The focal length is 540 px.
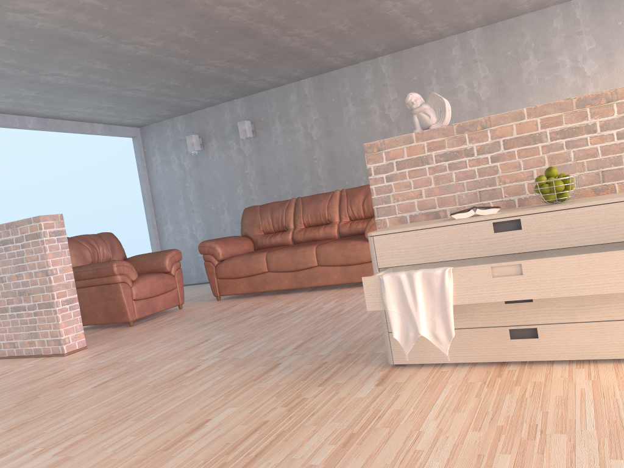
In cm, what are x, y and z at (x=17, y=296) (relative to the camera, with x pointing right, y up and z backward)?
(-227, -48, -417)

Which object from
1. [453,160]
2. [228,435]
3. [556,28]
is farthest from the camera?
[556,28]

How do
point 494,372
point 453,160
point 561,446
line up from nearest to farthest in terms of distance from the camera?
point 561,446 < point 494,372 < point 453,160

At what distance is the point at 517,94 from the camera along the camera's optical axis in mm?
5852

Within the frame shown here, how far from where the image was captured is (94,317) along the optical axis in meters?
5.06

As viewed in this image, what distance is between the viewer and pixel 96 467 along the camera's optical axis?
1845 mm

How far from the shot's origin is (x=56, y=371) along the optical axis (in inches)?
139

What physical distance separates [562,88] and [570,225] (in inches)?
167

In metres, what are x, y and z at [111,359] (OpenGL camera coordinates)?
(-1.33, -0.84, -3.60)

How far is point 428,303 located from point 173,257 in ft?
12.8

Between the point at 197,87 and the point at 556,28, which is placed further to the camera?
the point at 197,87

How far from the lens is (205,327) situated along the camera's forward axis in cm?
424

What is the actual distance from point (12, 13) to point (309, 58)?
310 centimetres

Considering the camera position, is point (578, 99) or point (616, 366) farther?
point (578, 99)

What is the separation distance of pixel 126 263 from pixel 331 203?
7.20 ft

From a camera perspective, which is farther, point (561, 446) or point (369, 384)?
point (369, 384)

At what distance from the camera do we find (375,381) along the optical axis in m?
2.27

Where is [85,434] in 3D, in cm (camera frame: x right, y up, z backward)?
(-92, -82, -220)

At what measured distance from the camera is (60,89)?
567cm

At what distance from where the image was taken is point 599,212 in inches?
78.1

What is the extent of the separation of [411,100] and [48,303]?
9.93ft

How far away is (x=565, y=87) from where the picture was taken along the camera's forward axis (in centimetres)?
564

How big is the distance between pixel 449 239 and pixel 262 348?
145 cm
